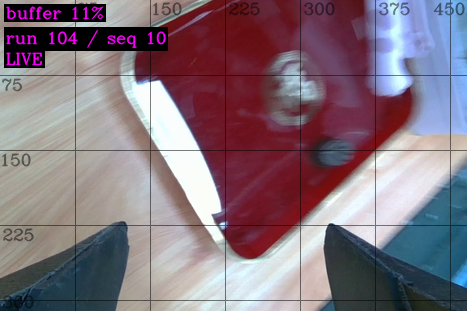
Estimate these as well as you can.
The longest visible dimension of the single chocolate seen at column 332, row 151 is 34 millimeters.
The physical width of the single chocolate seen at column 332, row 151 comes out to 22 millimeters.
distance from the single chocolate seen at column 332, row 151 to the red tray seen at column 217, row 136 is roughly 100 millimeters
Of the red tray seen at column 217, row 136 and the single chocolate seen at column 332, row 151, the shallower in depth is the red tray.
